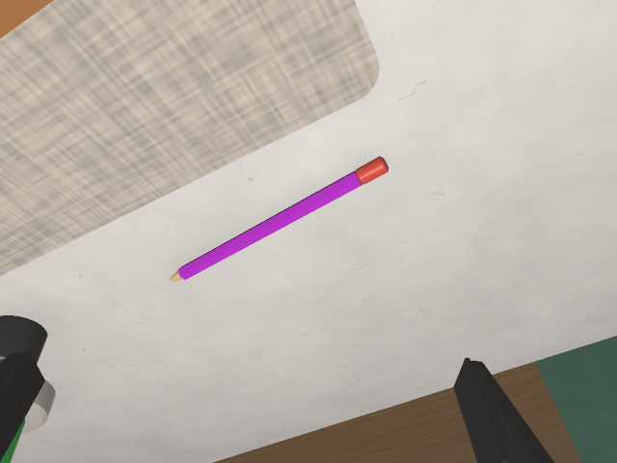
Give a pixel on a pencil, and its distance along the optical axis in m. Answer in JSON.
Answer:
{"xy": [284, 218], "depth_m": 0.217}

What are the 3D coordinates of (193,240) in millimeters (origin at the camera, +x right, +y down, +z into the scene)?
(-63, 5, 235)

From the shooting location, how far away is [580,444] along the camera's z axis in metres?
1.217

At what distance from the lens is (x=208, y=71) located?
0.165 meters

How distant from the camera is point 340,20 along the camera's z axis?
155 mm

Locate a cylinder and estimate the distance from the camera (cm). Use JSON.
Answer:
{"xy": [21, 337], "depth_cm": 26.6}

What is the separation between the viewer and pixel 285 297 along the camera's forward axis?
0.279 metres

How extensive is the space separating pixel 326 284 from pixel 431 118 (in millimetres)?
124

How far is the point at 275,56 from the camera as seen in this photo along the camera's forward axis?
0.163m

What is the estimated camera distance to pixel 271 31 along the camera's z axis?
15.6 centimetres

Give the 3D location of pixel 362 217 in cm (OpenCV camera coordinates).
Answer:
(2.9, -0.8, 23.1)

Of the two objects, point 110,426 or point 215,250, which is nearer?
point 215,250

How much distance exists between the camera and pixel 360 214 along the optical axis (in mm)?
229

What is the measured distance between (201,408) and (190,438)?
7.8 cm

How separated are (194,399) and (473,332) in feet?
0.801

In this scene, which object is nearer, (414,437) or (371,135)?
(371,135)

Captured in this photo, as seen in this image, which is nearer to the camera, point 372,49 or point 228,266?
point 372,49

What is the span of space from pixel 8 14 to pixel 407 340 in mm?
302

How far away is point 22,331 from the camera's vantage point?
0.878ft
